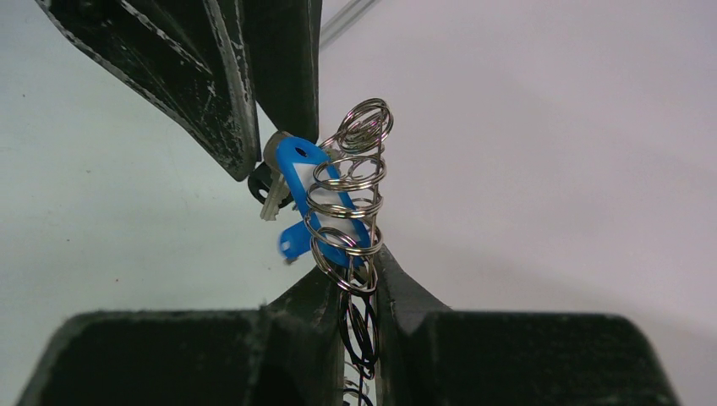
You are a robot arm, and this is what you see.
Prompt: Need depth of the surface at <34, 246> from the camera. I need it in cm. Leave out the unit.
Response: 35.6

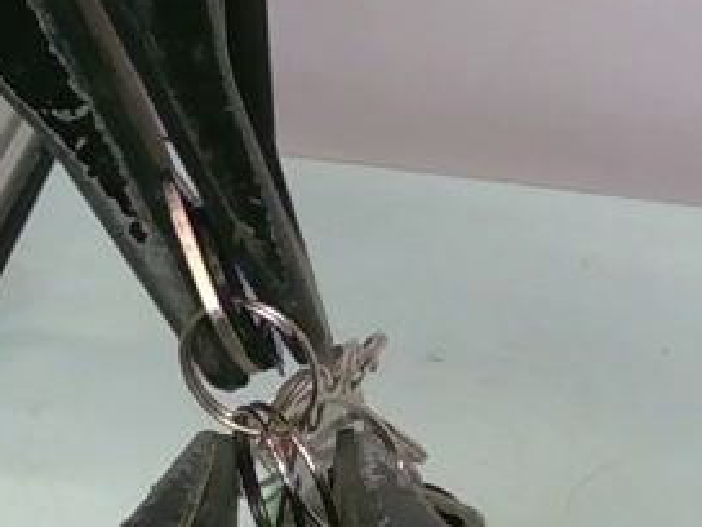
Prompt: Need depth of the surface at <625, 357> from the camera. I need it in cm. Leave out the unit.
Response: 60.4

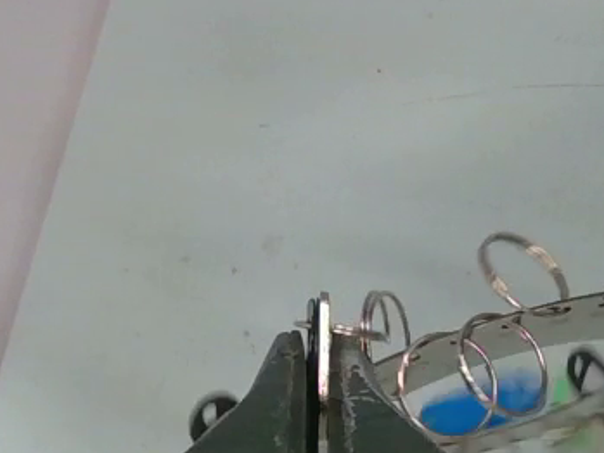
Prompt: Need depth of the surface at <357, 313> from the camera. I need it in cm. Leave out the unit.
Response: 45.3

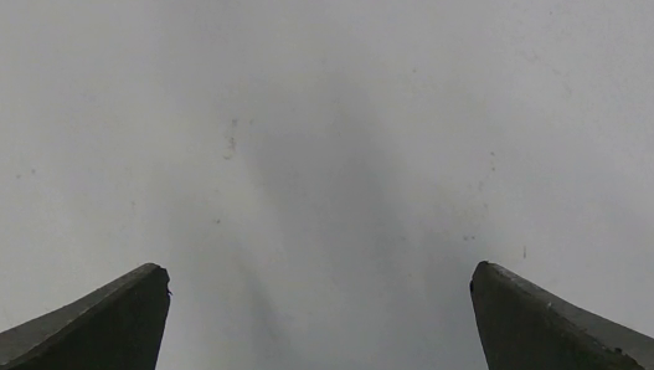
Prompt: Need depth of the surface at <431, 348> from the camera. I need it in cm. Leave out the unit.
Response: 21.7

